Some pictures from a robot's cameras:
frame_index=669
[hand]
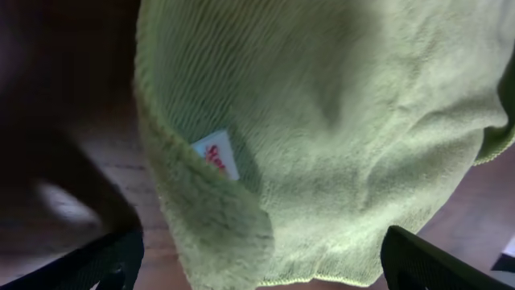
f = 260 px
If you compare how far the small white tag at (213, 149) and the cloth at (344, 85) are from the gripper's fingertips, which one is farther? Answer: the cloth
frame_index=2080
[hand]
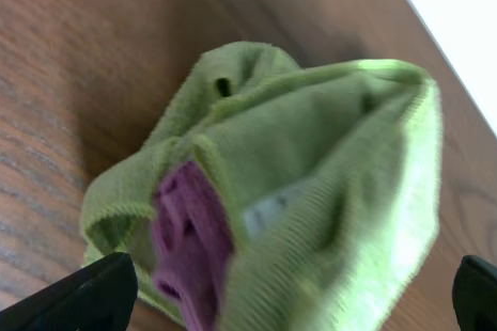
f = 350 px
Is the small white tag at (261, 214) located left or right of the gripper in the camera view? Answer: left
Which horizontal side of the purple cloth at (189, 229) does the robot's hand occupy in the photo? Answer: right
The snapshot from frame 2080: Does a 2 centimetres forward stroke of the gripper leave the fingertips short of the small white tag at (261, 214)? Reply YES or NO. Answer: YES
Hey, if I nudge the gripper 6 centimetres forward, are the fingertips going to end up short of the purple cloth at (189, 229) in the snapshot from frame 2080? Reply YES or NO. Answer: NO
